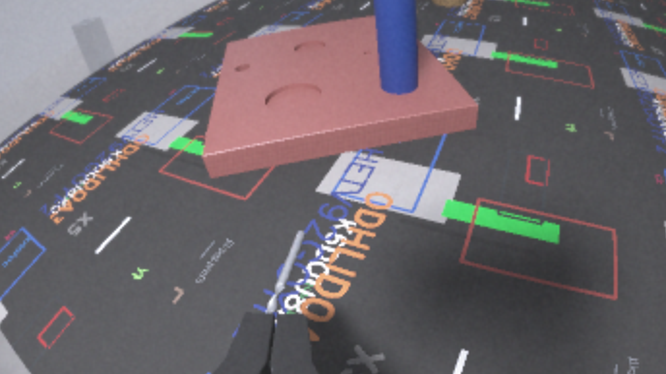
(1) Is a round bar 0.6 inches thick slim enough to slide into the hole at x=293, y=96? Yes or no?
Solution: Yes.
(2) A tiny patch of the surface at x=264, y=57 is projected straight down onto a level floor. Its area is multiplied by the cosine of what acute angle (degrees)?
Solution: 0°.
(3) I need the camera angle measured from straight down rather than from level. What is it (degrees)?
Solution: 47°.
